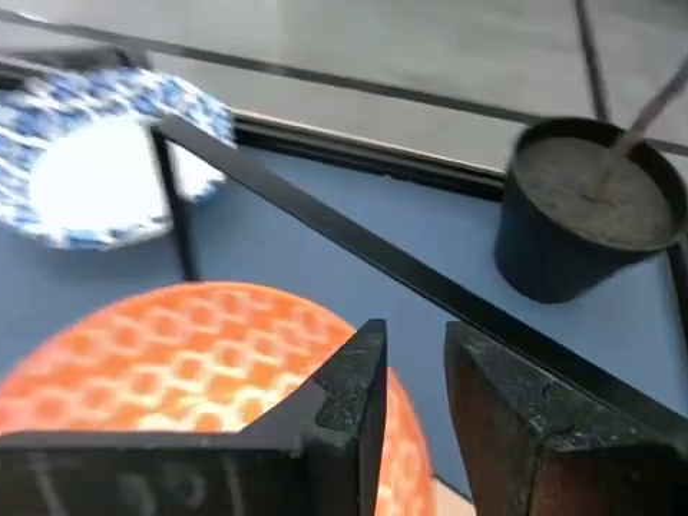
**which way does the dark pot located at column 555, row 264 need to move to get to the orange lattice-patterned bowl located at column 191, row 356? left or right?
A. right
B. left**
B. left

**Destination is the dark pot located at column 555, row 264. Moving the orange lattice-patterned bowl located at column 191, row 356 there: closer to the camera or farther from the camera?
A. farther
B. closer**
A. farther

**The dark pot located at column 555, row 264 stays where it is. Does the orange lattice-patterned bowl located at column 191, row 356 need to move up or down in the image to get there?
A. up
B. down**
A. up

